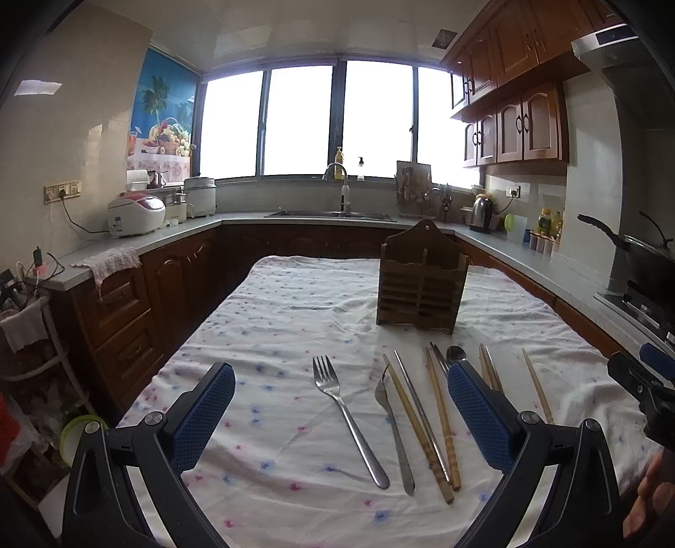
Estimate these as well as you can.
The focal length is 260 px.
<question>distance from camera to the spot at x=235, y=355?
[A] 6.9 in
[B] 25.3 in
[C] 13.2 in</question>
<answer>C</answer>
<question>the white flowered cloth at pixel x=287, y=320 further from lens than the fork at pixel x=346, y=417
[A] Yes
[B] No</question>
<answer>A</answer>
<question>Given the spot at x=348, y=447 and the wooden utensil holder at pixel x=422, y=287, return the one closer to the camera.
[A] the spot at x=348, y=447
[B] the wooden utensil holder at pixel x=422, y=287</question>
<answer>A</answer>
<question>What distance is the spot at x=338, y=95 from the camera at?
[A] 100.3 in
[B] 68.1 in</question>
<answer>B</answer>
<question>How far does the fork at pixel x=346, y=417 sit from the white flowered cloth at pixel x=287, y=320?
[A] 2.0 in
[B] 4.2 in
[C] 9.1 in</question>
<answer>C</answer>
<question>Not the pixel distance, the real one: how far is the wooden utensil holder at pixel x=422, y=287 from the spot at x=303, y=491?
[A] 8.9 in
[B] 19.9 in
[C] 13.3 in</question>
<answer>C</answer>
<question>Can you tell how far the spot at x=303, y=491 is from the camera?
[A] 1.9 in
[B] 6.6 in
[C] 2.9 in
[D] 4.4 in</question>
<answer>B</answer>
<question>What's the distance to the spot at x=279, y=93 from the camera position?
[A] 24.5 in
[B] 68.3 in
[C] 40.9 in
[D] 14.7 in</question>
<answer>B</answer>
